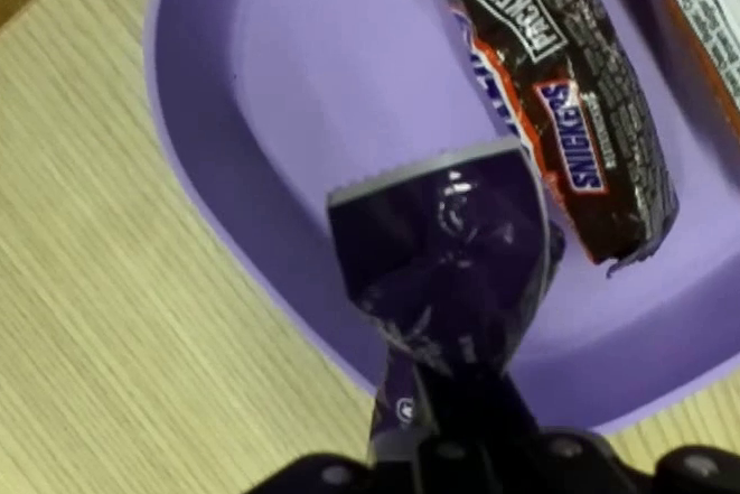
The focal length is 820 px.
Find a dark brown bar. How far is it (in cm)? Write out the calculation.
Position in the image: (580, 91)
Endpoints: (502, 108), (623, 52)
Apparent span = sqrt((623 - 502)^2 + (108 - 52)^2) = 133 px
True span: about 3.4 cm
Depth = focal length * true span / apparent span = 820 * 3.4 / 133 = 21.0 cm
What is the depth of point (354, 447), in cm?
28.7
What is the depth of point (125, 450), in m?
0.306
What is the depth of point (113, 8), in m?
0.245
